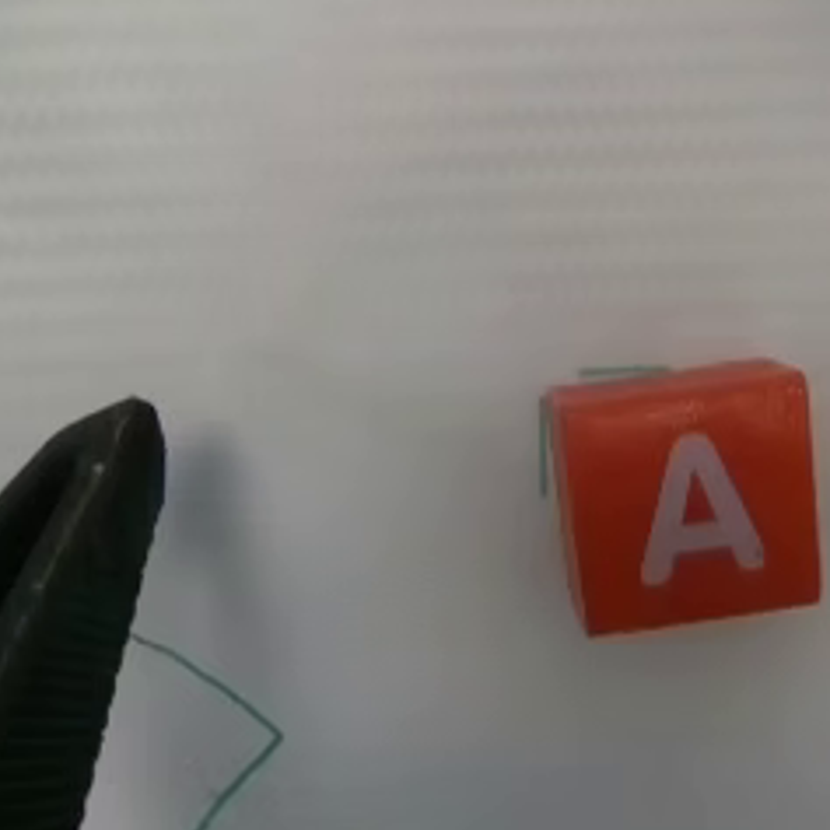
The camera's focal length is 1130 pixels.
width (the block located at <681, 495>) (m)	0.03
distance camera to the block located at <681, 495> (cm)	13
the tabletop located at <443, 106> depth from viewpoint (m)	0.14
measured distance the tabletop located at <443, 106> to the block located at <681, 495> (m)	0.06
